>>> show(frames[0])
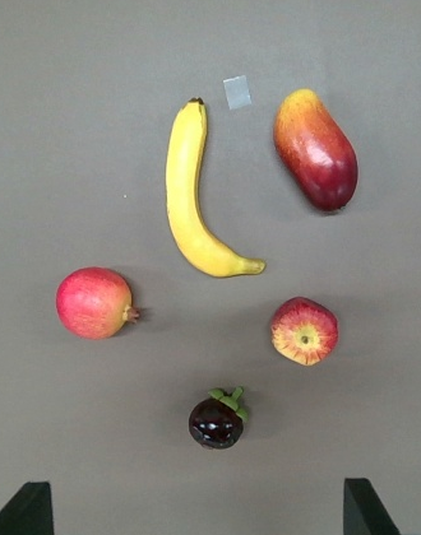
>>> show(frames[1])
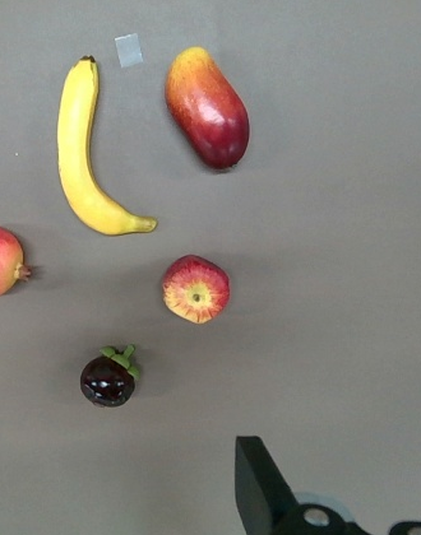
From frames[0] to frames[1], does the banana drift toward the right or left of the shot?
Left
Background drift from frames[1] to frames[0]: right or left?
Right
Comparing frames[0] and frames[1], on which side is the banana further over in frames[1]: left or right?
Left
